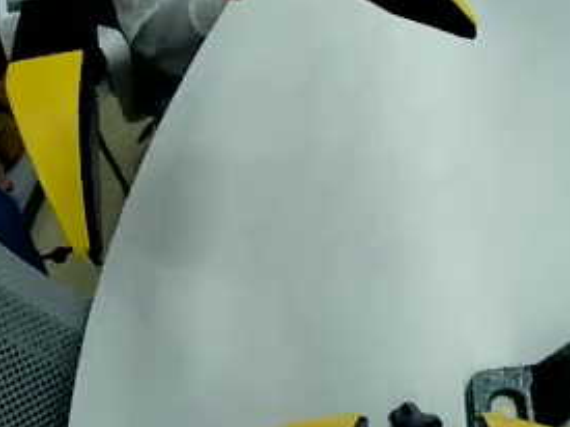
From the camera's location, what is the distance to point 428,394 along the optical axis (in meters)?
0.155

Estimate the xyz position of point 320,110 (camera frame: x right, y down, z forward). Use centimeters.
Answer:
(2.0, -6.3, 26.7)

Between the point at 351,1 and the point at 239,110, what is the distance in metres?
0.163

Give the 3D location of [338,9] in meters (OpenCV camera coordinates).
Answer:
(0.038, -0.175, 0.348)

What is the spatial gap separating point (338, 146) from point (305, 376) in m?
0.130

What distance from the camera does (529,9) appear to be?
0.313 m

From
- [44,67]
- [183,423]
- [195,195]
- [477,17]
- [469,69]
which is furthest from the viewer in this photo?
[477,17]

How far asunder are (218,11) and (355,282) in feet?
2.382

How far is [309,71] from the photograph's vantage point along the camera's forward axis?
295mm

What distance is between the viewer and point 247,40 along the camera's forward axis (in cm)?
33.9

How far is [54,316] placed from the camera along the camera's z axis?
21.0cm

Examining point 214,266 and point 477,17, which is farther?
point 477,17

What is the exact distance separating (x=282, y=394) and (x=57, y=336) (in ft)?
0.429

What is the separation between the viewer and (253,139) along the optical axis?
262 millimetres

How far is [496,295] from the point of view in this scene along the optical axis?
17.2cm

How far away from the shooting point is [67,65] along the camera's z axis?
9.1 cm

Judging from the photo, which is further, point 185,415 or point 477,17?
point 477,17
